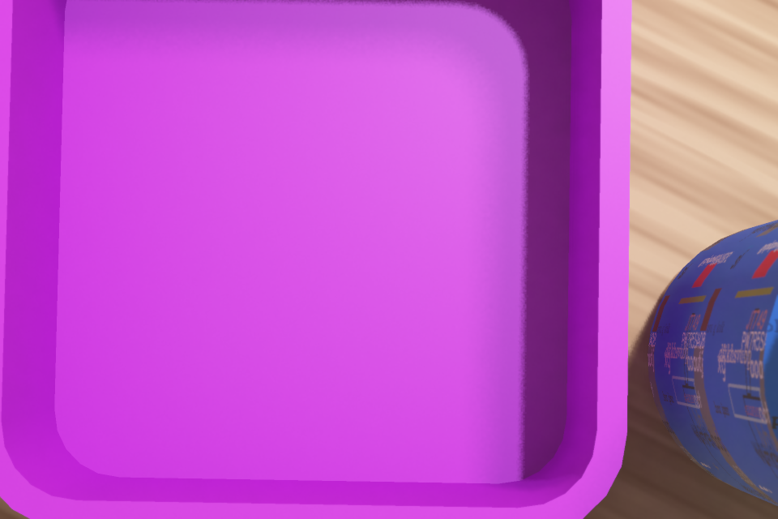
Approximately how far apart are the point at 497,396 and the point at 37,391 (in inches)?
4.43

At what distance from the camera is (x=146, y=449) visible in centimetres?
42.2

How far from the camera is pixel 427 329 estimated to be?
1.390 ft

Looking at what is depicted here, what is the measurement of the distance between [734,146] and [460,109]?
70 mm

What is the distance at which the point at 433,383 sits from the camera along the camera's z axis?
16.66 inches

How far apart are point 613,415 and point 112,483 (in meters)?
0.12

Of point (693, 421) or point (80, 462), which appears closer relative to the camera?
point (693, 421)

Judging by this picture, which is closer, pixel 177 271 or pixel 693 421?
pixel 693 421

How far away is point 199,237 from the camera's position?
0.42m

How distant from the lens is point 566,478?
0.38 meters

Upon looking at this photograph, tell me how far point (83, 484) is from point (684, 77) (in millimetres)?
180

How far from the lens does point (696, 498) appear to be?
42.5cm

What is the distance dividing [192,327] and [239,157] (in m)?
0.04

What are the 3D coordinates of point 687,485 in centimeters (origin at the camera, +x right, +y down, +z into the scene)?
(7.5, 5.7, 42.5)

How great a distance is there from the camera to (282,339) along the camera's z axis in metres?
0.42

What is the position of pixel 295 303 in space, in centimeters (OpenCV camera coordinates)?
(-2.3, 1.1, 42.4)

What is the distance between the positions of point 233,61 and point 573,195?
9.2 cm

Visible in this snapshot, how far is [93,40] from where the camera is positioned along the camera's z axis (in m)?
0.43

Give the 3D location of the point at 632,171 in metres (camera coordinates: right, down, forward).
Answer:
(0.062, -0.022, 0.429)

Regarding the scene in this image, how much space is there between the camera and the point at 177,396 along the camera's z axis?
423 mm

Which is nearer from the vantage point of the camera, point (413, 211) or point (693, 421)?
point (693, 421)
